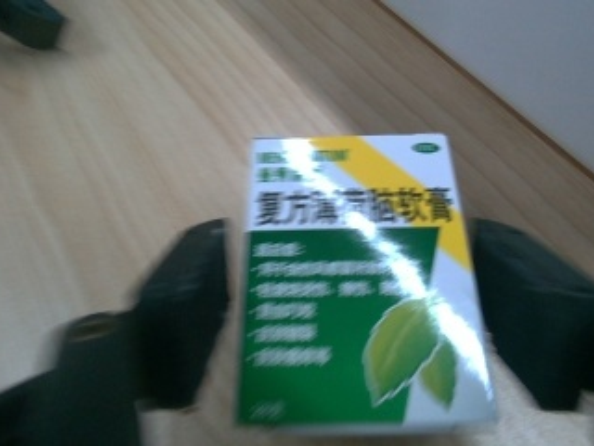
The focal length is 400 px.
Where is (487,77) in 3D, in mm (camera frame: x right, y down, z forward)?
(74, -57, 153)

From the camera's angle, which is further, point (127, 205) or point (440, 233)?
point (127, 205)

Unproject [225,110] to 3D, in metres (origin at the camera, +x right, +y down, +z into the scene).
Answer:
(-0.028, -0.044, 0.160)

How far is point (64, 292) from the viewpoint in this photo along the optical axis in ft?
0.429

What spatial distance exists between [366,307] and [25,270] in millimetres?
115

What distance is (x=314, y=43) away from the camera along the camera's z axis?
173mm

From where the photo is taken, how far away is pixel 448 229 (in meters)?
0.084

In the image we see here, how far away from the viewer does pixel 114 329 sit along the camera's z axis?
0.062 metres

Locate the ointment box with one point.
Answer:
(355,277)

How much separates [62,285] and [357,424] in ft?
0.342

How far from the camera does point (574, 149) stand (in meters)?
0.136

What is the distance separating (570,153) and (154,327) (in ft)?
0.479

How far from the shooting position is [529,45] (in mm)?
133

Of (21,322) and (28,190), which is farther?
(28,190)

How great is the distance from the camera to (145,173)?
0.488 ft

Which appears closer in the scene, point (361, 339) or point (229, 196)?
point (361, 339)

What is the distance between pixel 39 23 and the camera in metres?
0.164

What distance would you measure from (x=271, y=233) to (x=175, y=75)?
0.109m
